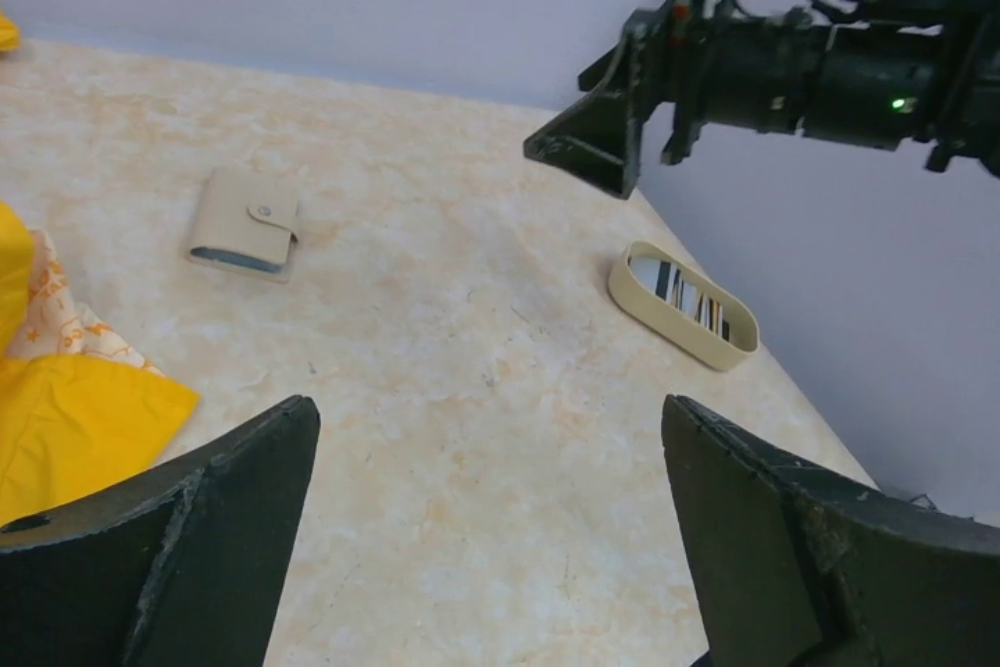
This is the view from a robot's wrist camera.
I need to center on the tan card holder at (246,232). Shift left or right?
left
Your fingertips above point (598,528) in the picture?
yes
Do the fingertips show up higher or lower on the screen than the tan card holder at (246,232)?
lower
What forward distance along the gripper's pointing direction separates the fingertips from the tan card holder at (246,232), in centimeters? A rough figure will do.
29
